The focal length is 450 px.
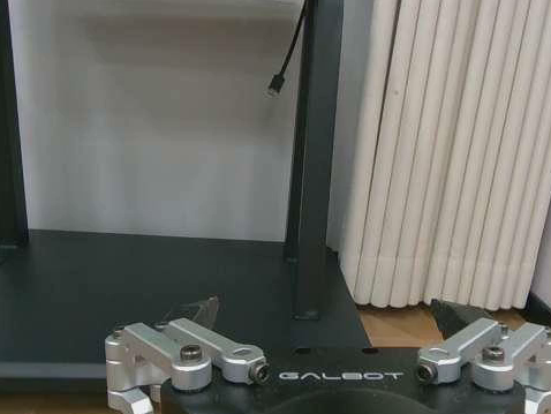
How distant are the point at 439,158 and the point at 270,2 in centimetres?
42.8

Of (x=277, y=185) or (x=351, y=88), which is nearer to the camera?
(x=351, y=88)

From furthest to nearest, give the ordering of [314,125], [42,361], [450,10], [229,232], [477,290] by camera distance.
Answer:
[229,232], [477,290], [450,10], [314,125], [42,361]

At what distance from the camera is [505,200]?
806 millimetres

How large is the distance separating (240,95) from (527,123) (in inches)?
21.04

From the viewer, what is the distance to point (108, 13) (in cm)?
85.0

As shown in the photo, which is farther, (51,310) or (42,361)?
(51,310)

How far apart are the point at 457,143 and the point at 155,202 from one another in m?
0.610

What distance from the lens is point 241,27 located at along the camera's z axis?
0.859 meters

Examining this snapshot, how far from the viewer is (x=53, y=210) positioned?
0.965m

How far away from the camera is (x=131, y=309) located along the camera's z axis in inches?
26.78

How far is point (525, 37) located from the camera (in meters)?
0.722

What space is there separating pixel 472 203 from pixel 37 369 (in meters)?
0.722

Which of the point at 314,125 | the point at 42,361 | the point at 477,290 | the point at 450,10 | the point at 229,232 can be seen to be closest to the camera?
the point at 42,361

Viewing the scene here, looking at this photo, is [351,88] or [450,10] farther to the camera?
[351,88]

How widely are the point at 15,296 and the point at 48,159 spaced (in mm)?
340

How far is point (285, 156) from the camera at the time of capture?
93.8cm

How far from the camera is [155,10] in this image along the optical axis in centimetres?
84.9

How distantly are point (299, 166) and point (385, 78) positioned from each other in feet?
0.706

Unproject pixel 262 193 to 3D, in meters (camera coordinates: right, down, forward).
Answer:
(-0.027, -0.029, 0.962)

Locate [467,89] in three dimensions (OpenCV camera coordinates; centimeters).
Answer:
(32.9, -20.2, 75.1)

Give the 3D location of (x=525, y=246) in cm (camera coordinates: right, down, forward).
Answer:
(47.8, 7.5, 83.4)

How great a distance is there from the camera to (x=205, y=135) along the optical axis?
92.3 centimetres
